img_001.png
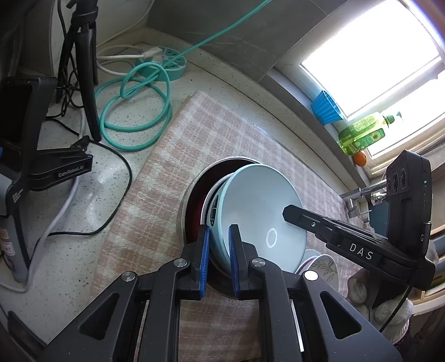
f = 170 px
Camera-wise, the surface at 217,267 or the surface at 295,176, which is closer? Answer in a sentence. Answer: Comparing the surface at 217,267 and the surface at 295,176, the smaller distance from the camera belongs to the surface at 217,267.
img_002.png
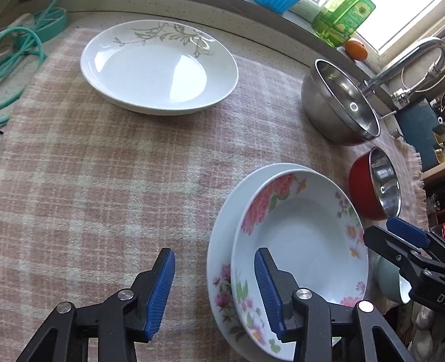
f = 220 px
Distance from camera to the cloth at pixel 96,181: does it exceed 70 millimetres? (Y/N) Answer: Y
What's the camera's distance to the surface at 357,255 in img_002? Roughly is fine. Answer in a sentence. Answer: The surface at 357,255 in img_002 appears at a camera distance of 201 millimetres.
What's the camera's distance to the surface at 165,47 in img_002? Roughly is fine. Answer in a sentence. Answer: The z-distance from the camera to the surface at 165,47 in img_002 is 248 millimetres.
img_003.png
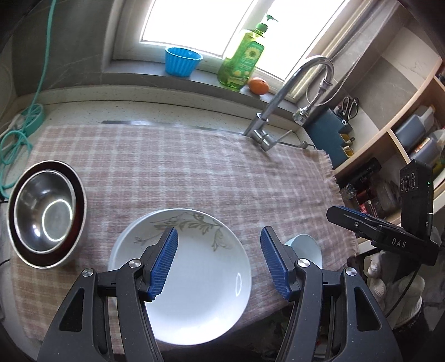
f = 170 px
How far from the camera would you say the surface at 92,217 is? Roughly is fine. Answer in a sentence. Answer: The photo places the surface at 92,217 at a depth of 207 millimetres.
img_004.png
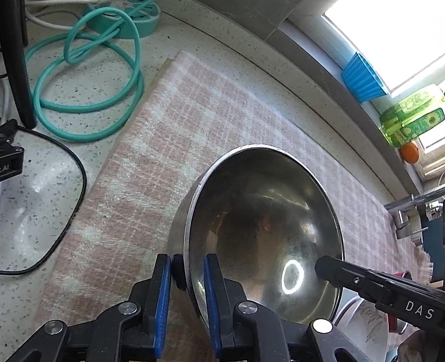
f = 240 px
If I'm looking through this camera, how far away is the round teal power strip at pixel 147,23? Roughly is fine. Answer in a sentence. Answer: Measured from the camera, the round teal power strip at pixel 147,23 is 275 millimetres away.
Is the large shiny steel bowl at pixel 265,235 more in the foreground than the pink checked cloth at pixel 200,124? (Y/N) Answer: Y
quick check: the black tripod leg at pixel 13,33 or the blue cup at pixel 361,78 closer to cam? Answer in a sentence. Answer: Of the black tripod leg at pixel 13,33 and the blue cup at pixel 361,78, nearest the camera position is the black tripod leg.
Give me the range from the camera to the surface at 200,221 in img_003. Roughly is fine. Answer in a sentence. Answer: The range from the camera to the surface at 200,221 in img_003 is 236 millimetres.
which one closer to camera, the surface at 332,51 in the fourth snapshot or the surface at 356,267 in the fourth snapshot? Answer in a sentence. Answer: Between the surface at 356,267 in the fourth snapshot and the surface at 332,51 in the fourth snapshot, the nearer to the camera turns out to be the surface at 356,267 in the fourth snapshot.
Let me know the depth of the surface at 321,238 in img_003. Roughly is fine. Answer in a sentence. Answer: The z-distance from the camera to the surface at 321,238 in img_003 is 395 millimetres.
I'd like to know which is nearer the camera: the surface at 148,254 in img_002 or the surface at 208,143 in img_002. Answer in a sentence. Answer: For the surface at 148,254 in img_002 versus the surface at 208,143 in img_002, closer to the camera is the surface at 148,254 in img_002.
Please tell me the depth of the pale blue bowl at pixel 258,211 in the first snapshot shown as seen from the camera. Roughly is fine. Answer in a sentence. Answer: The pale blue bowl at pixel 258,211 in the first snapshot shown lies at roughly 175 millimetres from the camera.
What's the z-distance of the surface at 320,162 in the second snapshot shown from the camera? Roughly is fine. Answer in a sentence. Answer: In camera coordinates, the surface at 320,162 in the second snapshot shown has a depth of 273 millimetres.
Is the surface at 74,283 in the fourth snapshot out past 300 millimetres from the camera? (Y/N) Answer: N
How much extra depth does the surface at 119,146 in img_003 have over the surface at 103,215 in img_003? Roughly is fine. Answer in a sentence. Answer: Along the optical axis, the surface at 119,146 in img_003 is offset behind the surface at 103,215 in img_003 by 71 millimetres.
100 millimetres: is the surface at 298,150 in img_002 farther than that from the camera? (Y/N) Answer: Y
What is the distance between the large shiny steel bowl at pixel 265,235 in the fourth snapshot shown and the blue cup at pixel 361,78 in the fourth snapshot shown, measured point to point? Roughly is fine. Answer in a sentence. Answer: The Euclidean distance from the large shiny steel bowl at pixel 265,235 in the fourth snapshot shown to the blue cup at pixel 361,78 in the fourth snapshot shown measures 431 millimetres.
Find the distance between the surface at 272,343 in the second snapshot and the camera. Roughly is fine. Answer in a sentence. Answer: The z-distance from the camera to the surface at 272,343 in the second snapshot is 128 millimetres.
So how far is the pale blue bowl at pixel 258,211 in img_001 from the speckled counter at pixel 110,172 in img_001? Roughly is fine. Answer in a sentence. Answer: The pale blue bowl at pixel 258,211 in img_001 and the speckled counter at pixel 110,172 in img_001 are 195 millimetres apart.
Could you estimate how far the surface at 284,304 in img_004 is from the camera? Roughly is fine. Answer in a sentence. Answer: The surface at 284,304 in img_004 is at a depth of 167 millimetres.
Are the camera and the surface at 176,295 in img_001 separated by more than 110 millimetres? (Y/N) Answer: N
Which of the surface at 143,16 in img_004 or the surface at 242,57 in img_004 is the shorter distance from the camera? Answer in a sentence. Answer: Checking the surface at 143,16 in img_004 against the surface at 242,57 in img_004, the one with less depth is the surface at 143,16 in img_004.
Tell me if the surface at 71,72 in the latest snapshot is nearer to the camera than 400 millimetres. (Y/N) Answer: Y
